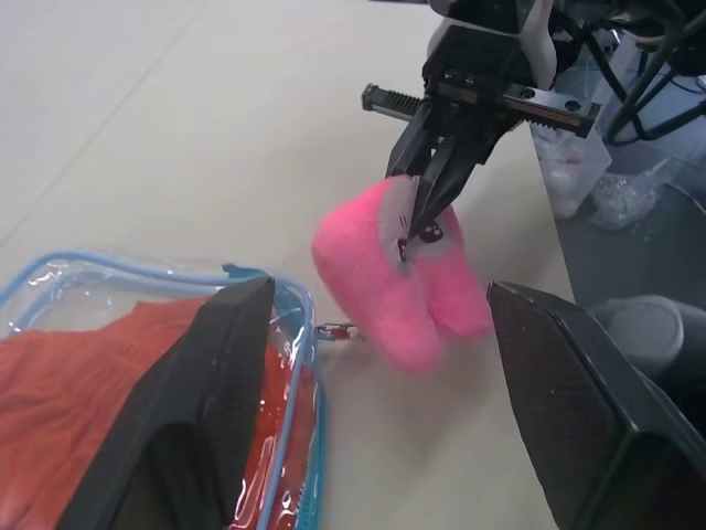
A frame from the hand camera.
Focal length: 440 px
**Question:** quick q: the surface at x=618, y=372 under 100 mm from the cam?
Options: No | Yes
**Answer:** Yes

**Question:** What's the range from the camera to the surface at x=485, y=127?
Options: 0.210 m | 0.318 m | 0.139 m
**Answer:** 0.210 m

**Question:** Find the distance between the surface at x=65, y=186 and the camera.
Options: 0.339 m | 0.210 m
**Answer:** 0.339 m

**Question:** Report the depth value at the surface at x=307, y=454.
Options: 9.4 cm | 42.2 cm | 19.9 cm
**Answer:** 19.9 cm

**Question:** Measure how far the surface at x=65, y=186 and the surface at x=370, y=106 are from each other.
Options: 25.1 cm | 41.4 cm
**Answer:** 25.1 cm

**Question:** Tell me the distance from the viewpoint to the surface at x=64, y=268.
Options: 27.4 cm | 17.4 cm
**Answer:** 27.4 cm

